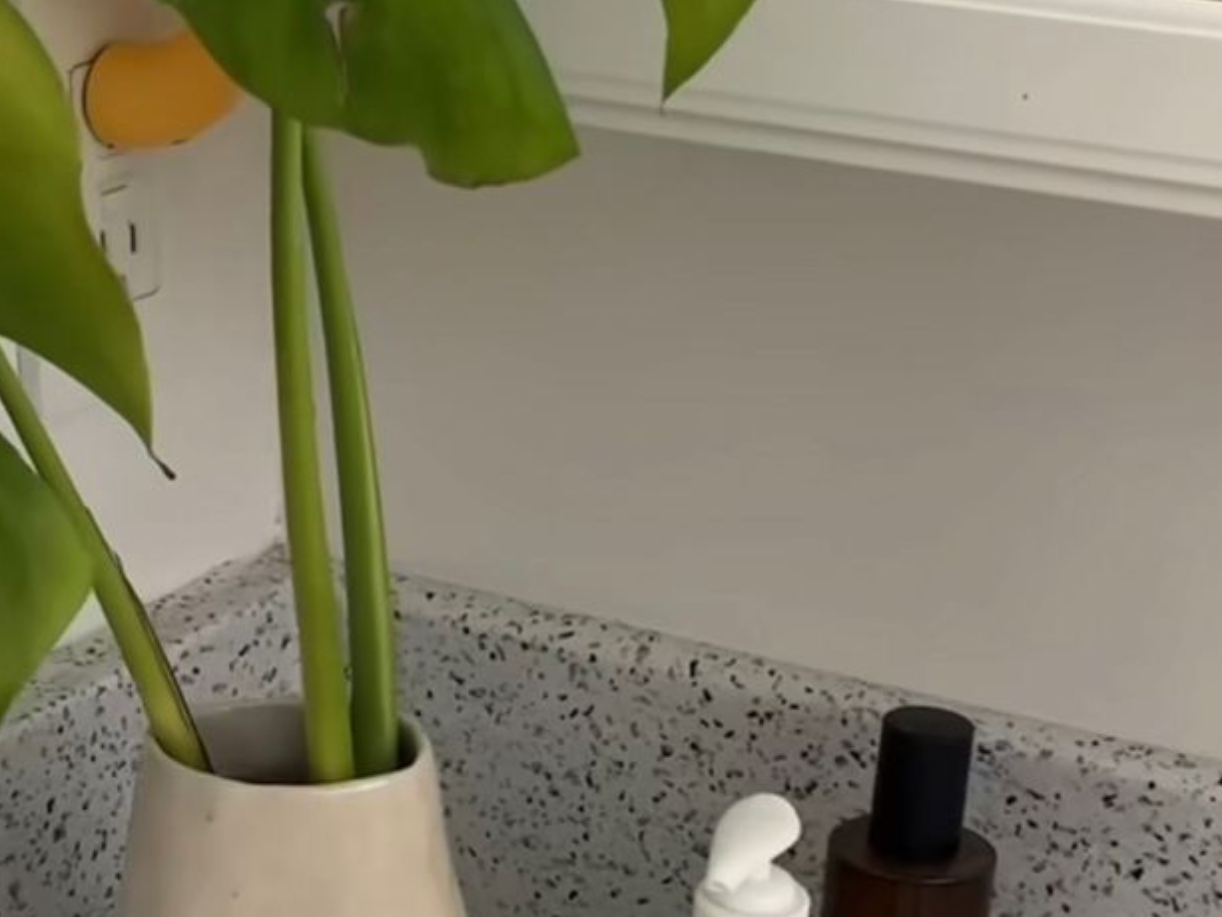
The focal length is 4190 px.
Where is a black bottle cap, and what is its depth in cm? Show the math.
Position in the image: (921, 784)
Opposite edges: (914, 862), (929, 706)
Size in pixels = √((929 - 914)² + (862 - 706)²) = 157 px
True size ≈ 3.6 cm
Depth = focal length · true size / size in pixels = 4190 · 3.6 / 157 = 96.1 cm
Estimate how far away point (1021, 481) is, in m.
1.058
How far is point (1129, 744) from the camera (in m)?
1.066
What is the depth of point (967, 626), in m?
1.082
